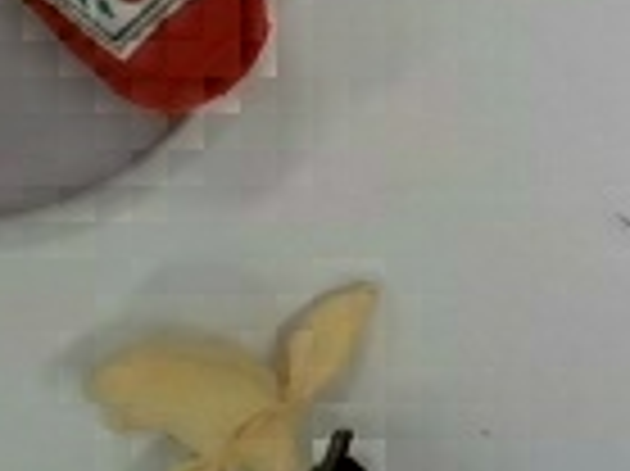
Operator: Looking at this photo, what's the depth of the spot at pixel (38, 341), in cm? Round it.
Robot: 53 cm
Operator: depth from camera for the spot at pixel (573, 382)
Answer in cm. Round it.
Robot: 54 cm
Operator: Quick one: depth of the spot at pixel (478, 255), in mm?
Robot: 539 mm
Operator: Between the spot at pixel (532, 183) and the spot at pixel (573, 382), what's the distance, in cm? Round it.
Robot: 8 cm
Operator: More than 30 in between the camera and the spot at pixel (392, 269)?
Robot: No
